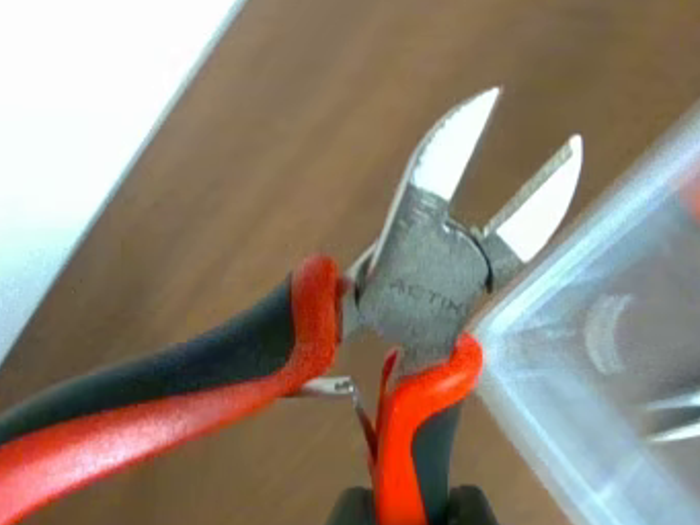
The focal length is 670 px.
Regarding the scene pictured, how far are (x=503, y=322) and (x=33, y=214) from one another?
0.336 metres

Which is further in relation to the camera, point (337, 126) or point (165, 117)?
point (165, 117)

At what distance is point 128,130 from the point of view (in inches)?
17.81

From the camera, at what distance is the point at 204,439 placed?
44.0 cm

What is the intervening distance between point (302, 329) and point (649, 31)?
300 mm

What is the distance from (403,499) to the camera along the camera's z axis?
0.083m

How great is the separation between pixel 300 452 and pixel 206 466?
0.074 meters

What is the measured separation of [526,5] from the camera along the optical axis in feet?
1.121

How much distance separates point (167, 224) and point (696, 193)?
0.324m

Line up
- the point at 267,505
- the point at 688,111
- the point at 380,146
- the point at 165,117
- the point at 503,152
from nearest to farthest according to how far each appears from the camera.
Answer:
1. the point at 688,111
2. the point at 503,152
3. the point at 380,146
4. the point at 267,505
5. the point at 165,117

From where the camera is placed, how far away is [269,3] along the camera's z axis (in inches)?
16.55

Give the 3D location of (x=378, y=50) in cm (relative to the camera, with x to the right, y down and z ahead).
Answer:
(1.7, -12.0, 38.3)

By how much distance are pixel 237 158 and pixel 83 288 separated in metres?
0.159

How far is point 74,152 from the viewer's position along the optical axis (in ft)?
1.436

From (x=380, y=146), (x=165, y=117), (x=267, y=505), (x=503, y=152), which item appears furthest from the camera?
(x=165, y=117)

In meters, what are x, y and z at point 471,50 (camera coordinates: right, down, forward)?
(0.066, -0.113, 0.356)

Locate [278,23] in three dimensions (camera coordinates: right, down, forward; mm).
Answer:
(-42, -145, 417)

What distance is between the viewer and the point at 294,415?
1.332 ft

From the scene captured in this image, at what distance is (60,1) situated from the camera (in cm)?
36.2

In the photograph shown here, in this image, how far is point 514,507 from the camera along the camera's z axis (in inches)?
13.27

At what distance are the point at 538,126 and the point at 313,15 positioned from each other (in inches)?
6.16

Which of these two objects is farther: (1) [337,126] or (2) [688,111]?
(1) [337,126]

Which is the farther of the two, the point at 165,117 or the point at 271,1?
the point at 165,117
